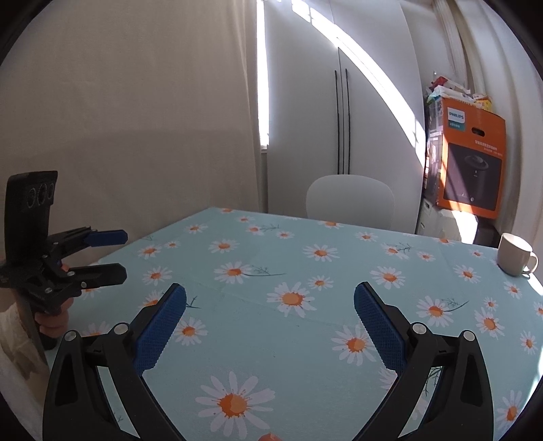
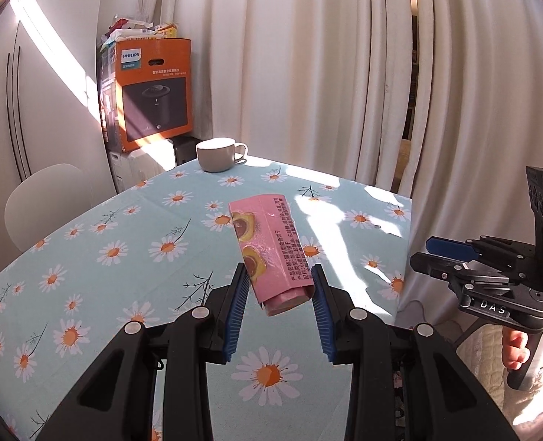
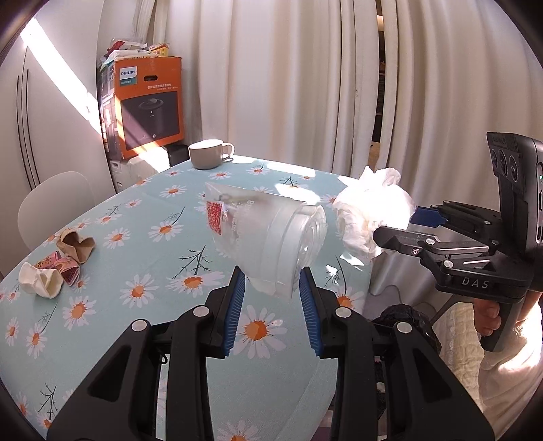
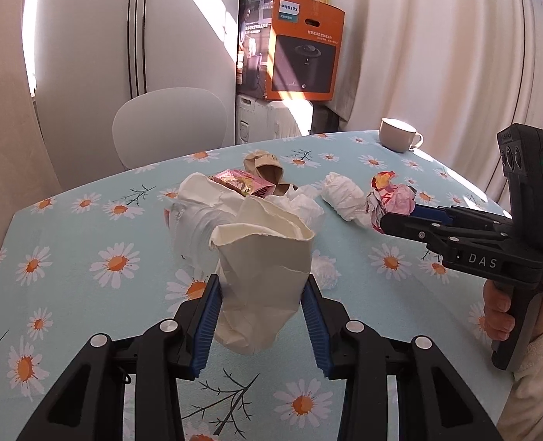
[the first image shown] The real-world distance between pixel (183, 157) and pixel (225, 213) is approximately 20.7 cm.
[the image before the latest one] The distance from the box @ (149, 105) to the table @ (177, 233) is 94.5 cm.
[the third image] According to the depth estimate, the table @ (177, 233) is 31.4 cm from the camera.
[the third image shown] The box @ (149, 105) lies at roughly 83.6 cm from the camera.
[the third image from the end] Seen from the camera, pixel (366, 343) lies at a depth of 6.1 cm.
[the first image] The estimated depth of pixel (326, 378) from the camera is 14.6 cm.
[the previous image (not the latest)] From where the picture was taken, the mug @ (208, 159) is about 54.2 cm away.
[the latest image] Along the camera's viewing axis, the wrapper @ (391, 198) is 18.6 cm out.
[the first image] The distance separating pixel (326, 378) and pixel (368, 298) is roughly 11.5 cm.
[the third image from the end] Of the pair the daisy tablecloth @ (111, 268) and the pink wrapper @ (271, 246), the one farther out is the daisy tablecloth.
